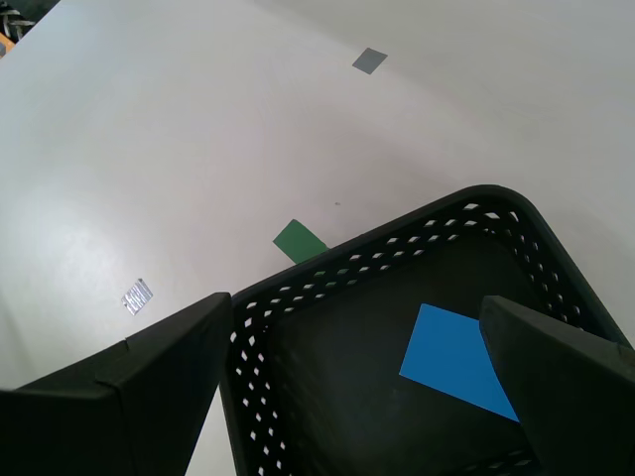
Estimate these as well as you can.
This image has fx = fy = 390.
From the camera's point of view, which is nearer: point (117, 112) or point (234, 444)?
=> point (234, 444)
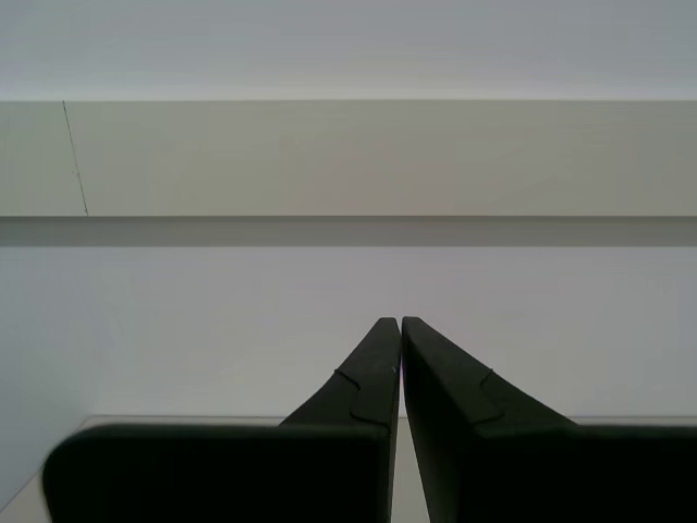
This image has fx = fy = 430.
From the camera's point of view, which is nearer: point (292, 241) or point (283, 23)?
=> point (283, 23)
